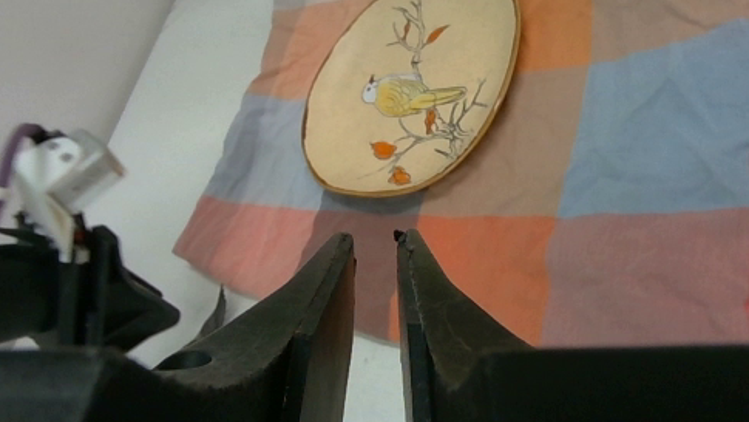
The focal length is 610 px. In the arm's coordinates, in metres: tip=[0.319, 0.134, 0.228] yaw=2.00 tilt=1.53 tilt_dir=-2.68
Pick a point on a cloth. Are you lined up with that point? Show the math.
Cloth: pixel (598, 221)
Going straight down, the gripper lands at: (643, 411)
Gap right in the picture ≈ 0.003 m
Gap up in the picture ≈ 0.093 m
Picture right, in the arm's axes = (cos(yaw), sin(yaw)) = (cos(2.00), sin(2.00)) = (-0.416, 0.909)
Picture up, in the arm's axes = (-sin(yaw), cos(yaw)) = (-0.909, -0.416)
Move = gap right × picture right + gap up × picture up = 0.003 × (-0.416, 0.909) + 0.093 × (-0.909, -0.416) = (-0.086, -0.036) m
Goal = tip + move = (0.319, 0.134) + (-0.086, -0.036) = (0.233, 0.098) m
Length of the move = √((-0.086)² + (-0.036)²) = 0.093 m
Lined up (within 0.02 m)? 0.093 ≥ 0.02, so no
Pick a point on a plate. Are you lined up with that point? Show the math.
Plate: pixel (410, 90)
Going straight down, the gripper lands at: (643, 411)
Gap right in the picture ≈ -0.111 m
Gap up in the picture ≈ 0.249 m
Picture right, in the arm's axes = (cos(yaw), sin(yaw)) = (cos(2.00), sin(2.00)) = (-0.416, 0.909)
Picture up, in the arm's axes = (-sin(yaw), cos(yaw)) = (-0.909, -0.416)
Move = gap right × picture right + gap up × picture up = -0.111 × (-0.416, 0.909) + 0.249 × (-0.909, -0.416) = (-0.180, -0.204) m
Goal = tip + move = (0.319, 0.134) + (-0.180, -0.204) = (0.139, -0.070) m
Length of the move = √((-0.180)² + (-0.204)²) = 0.272 m
Lined up (within 0.02 m)? 0.272 ≥ 0.02, so no
